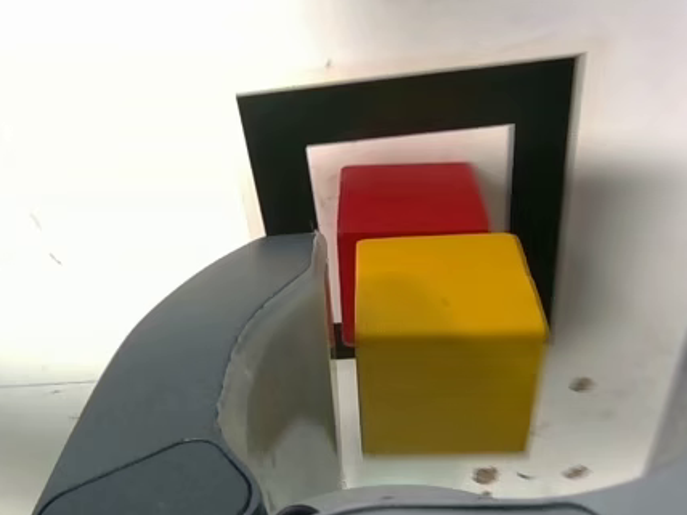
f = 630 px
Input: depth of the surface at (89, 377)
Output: 25.1 centimetres.
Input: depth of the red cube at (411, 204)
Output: 17.4 centimetres.
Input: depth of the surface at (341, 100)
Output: 18.7 centimetres.
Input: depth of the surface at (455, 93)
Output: 18.6 centimetres.
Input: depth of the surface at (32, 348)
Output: 24.4 centimetres.
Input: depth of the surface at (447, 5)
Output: 17.3 centimetres.
